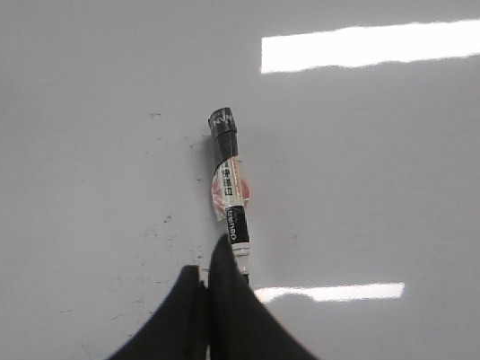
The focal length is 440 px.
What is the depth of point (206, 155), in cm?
36.6
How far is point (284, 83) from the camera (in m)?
0.38
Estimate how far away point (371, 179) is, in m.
0.36
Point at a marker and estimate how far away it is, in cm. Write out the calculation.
Position in the image: (230, 190)
Edge pixels: (212, 197), (248, 192)
Apparent size = sqrt((248 - 212)^2 + (197 - 192)^2) = 36 px
Actual size ≈ 2.8 cm
Distance from the camera = focal length * actual size / apparent size = 440 * 2.8 / 36 = 34.2 cm
